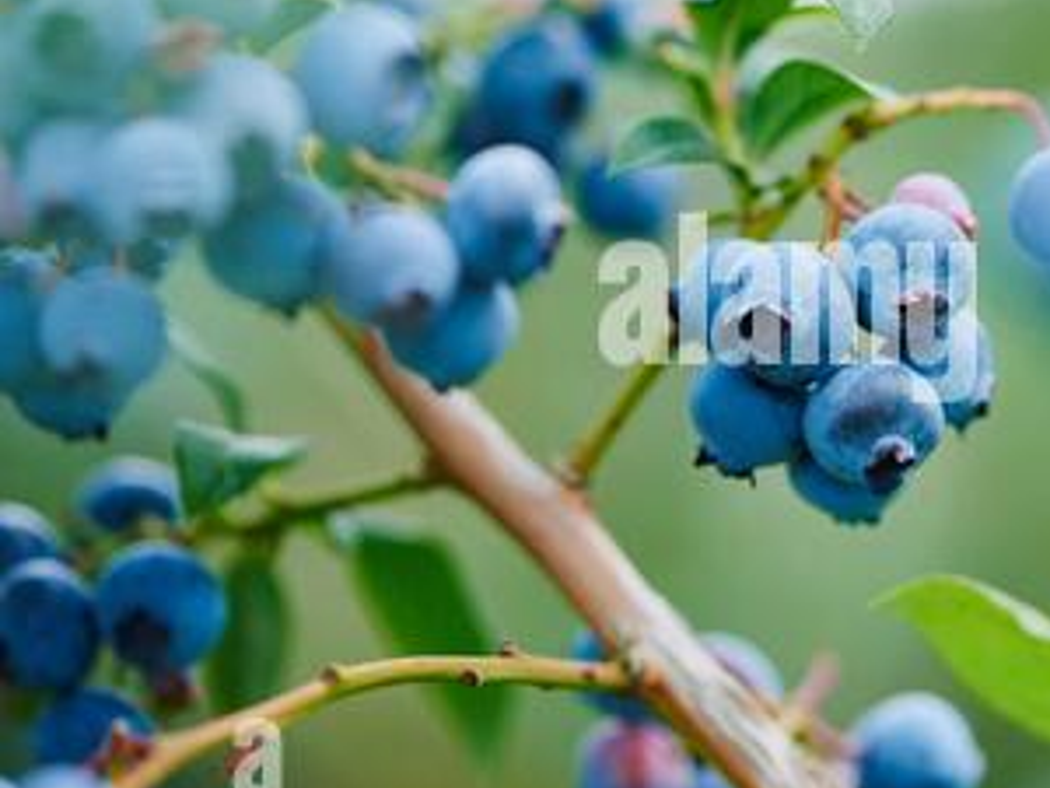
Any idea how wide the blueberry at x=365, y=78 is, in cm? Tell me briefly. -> The true width of the blueberry at x=365, y=78 is 1.6 cm.
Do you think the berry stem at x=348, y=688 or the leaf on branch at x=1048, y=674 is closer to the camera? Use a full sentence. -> Between the berry stem at x=348, y=688 and the leaf on branch at x=1048, y=674, the one more in the foreground is the berry stem.
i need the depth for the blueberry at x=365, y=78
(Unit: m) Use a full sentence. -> The blueberry at x=365, y=78 has a depth from the camera of 0.353 m.
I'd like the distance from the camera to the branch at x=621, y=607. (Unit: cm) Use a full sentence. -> Looking through the camera, the branch at x=621, y=607 is about 38.0 cm away.
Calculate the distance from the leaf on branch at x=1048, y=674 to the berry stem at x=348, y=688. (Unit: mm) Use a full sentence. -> The leaf on branch at x=1048, y=674 and the berry stem at x=348, y=688 are 96 mm apart.
